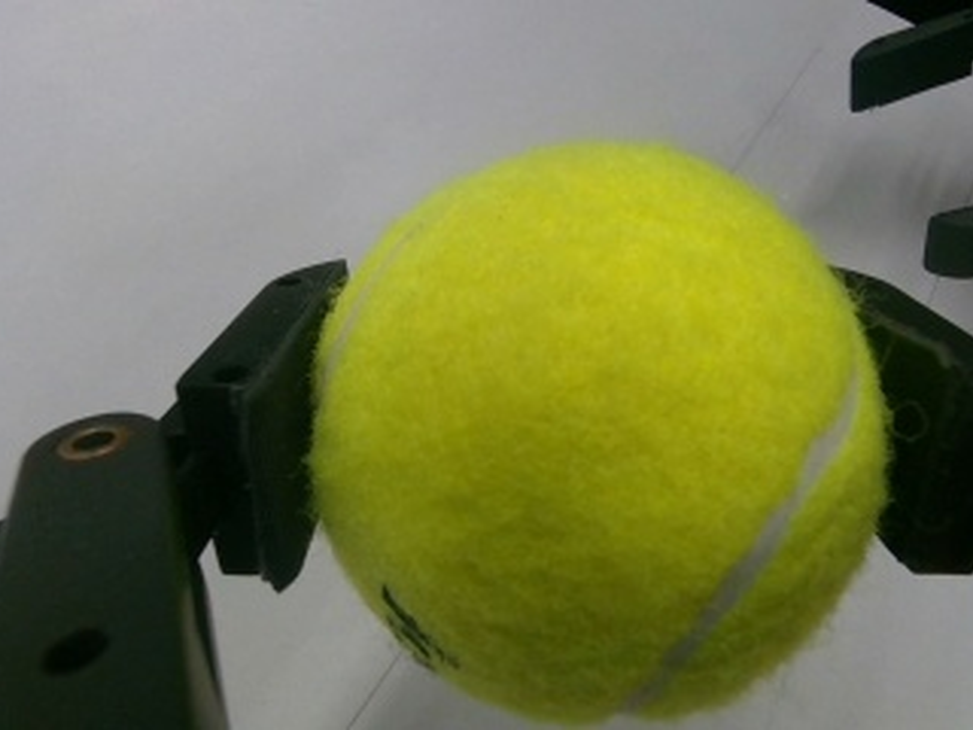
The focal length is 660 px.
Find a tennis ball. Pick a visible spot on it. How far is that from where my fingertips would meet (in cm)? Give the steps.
Where the fingertips would meet: at (558, 336), depth ~ 10.8 cm
Tennis ball: at (597, 457), depth ~ 4.8 cm
Forward = object depth - fingertip depth = 4.8 - 10.8 = -6.0 cm
Right of the fingertips ~ 0.0 cm
Down from the fingertips ~ 1.1 cm
Total distance = sqrt(forward**2 + right**2 + down**2) = sqrt((-6.0)**2 + 0.0**2 + 1.1**2) = 6.1 cm
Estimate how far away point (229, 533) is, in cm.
7.9
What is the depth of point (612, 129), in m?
0.275
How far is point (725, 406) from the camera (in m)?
0.049
